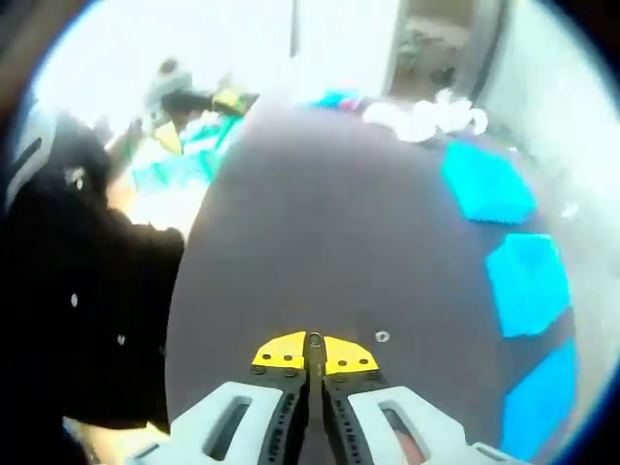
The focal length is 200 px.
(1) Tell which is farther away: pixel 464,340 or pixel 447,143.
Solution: Pixel 447,143.
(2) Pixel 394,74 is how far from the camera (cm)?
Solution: Roughly 105 centimeters.
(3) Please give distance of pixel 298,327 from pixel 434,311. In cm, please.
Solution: Roughly 13 centimeters.
